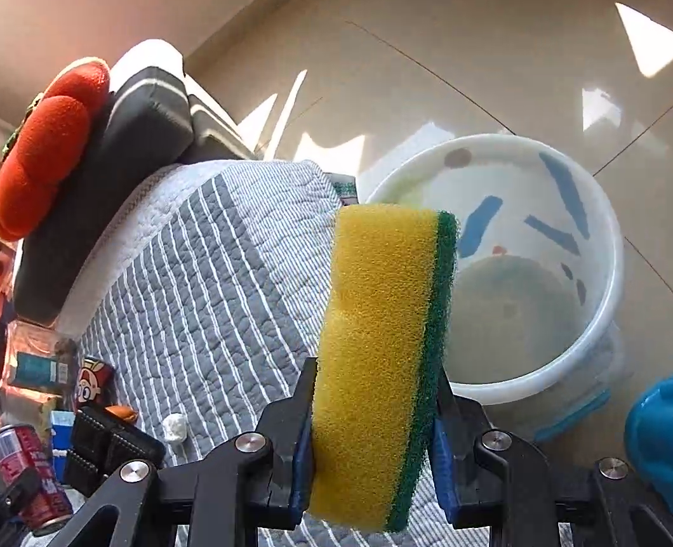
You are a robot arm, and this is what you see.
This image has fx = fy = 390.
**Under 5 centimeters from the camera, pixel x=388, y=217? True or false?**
False.

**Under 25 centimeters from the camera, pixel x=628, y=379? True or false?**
False.

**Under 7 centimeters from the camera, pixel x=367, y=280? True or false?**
False.

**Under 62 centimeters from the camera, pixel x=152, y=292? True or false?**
True.

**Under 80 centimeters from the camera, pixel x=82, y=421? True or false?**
True.

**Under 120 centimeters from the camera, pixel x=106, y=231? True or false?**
True.

